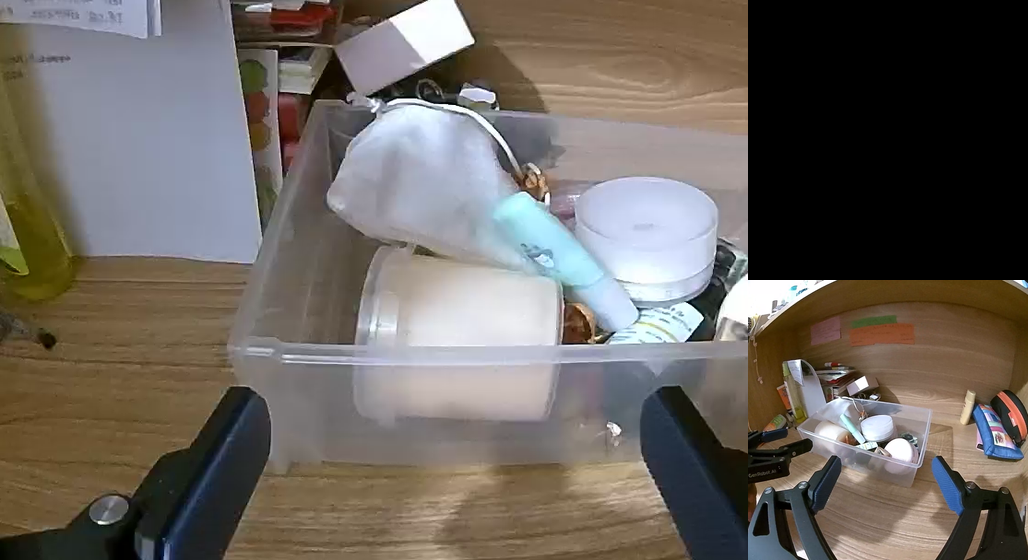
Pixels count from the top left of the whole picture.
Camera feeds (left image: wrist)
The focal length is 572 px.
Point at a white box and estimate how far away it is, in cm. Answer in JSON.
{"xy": [406, 38], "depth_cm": 29.3}
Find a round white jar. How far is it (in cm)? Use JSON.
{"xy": [647, 227], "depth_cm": 22.7}
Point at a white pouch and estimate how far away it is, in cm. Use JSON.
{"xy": [420, 176], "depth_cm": 20.1}
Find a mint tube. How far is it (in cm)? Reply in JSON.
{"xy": [562, 259], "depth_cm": 20.7}
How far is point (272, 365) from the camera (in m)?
0.159
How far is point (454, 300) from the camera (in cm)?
18.7
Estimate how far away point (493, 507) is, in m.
0.200
